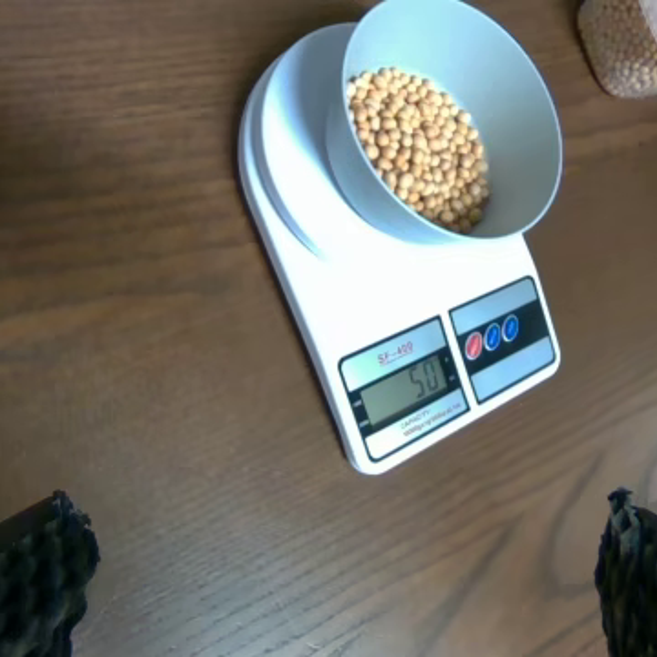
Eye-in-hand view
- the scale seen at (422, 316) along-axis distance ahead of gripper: 9 in
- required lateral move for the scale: right
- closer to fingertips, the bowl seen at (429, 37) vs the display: the display
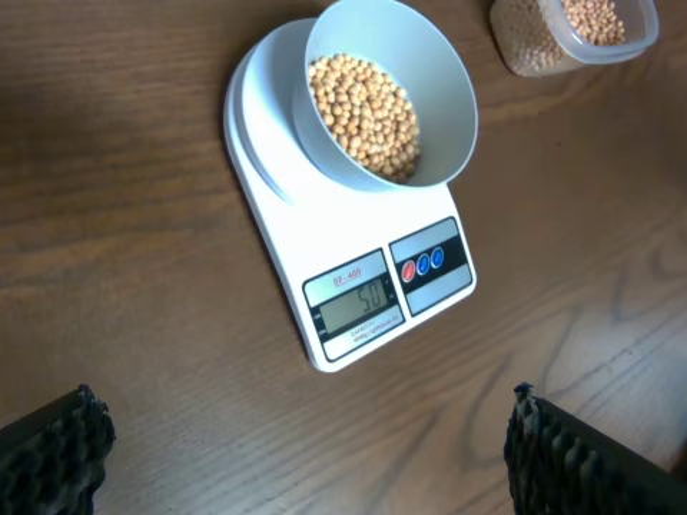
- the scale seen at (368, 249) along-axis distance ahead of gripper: 9 in
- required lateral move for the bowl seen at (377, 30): right
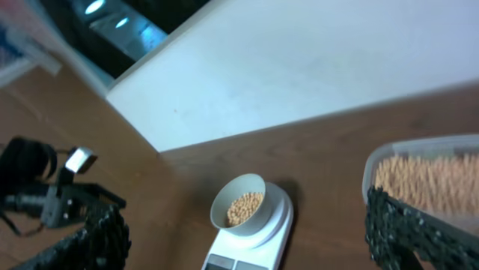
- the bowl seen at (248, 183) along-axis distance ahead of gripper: 13 in
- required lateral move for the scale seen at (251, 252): right
